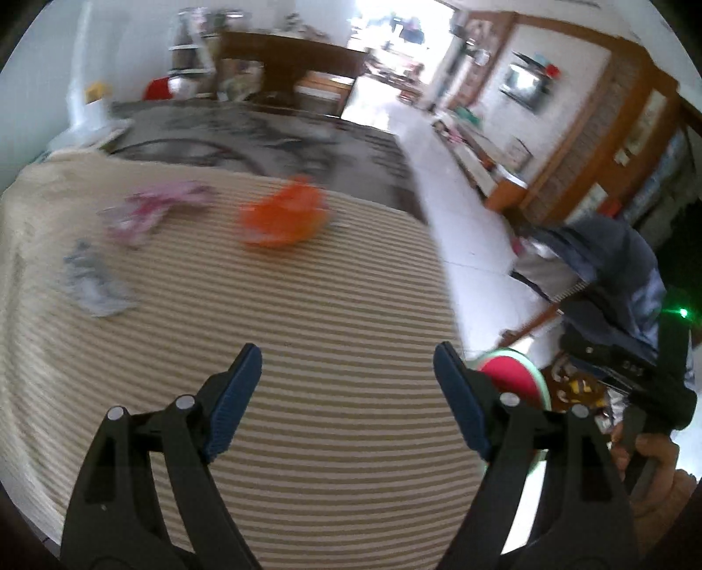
- So how far away from us is the pink wrapper at column 149, row 211 in this picture, in cm? Answer in a sentence.
- The depth of the pink wrapper at column 149, row 211 is 25.5 cm.
- How far does the orange wrapper at column 285, row 219 lie from the point of view of this shot, in cm? Answer in a sentence.
- Relative to the camera, the orange wrapper at column 285, row 219 sits at a depth of 28.4 cm.
- How big is the depth gap between the spot at column 567, row 206 and the striped mat at column 334, row 351, in cm? Answer in a sentence.
- The spot at column 567, row 206 is farther from the camera than the striped mat at column 334, row 351 by 143.6 cm.
- I need to know: is the spot at column 363, row 340 nearer the camera than the spot at column 400, row 73 is? Reply YES or NO.
- YES
- Estimate the camera's range to the patterned grey tablecloth at column 272, row 132. Give it in cm. Answer in a sentence.
- The depth of the patterned grey tablecloth at column 272, row 132 is 48.2 cm.
- Given the spot at column 400, row 356 and the spot at column 163, row 386, return the one farther from the camera. Answer in a sentence.
- In terms of distance to the camera, between the spot at column 400, row 356 and the spot at column 163, row 386 the larger belongs to the spot at column 400, row 356.
- I want to know how far the spot at column 499, row 96 is from the camera. Give it in cm. Answer in a sentence.
- The camera is separated from the spot at column 499, row 96 by 250.1 cm.
- Please tell me the depth of the spot at column 537, row 319 as seen from the camera. Give it in cm. Answer in a sentence.
- Seen from the camera, the spot at column 537, row 319 lies at a depth of 53.7 cm.
